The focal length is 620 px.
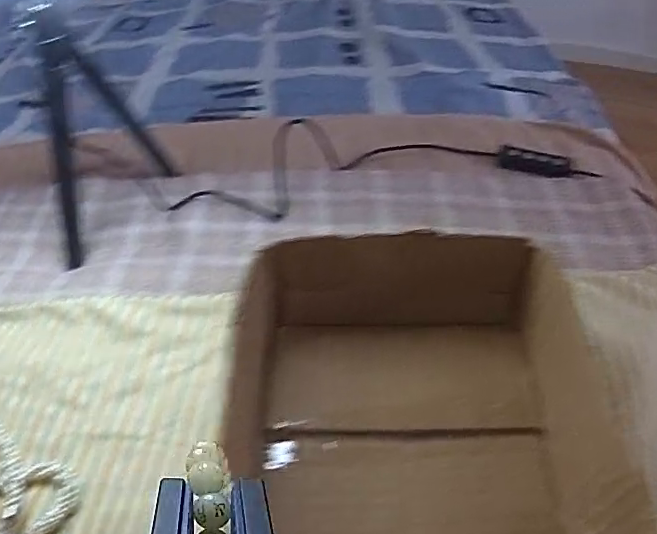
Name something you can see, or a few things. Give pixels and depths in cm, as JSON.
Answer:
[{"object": "striped bedspread", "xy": [61, 362], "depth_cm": 35.5}, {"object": "open cardboard box", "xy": [396, 375], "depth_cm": 34.0}]

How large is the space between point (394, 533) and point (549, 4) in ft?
5.32

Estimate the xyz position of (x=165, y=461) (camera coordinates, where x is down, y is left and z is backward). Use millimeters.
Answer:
(101, 84, -302)

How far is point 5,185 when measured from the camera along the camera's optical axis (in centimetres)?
53.1

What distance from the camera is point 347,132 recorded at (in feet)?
1.88

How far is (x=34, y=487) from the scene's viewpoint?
289 millimetres

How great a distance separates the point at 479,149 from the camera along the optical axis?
0.55 metres

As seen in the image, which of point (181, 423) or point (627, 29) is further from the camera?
point (627, 29)

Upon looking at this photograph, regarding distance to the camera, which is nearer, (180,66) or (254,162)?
(254,162)

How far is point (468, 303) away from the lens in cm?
36.0

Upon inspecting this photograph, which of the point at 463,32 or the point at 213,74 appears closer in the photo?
the point at 213,74

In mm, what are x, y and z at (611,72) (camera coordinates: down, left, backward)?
(-559, -819, -1563)

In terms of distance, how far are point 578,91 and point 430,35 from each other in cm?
24.5

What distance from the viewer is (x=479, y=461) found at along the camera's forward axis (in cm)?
29.8

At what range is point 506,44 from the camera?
0.83 meters

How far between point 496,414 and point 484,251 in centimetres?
9.0

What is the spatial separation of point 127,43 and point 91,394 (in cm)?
68.3

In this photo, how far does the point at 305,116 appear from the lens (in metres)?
0.63
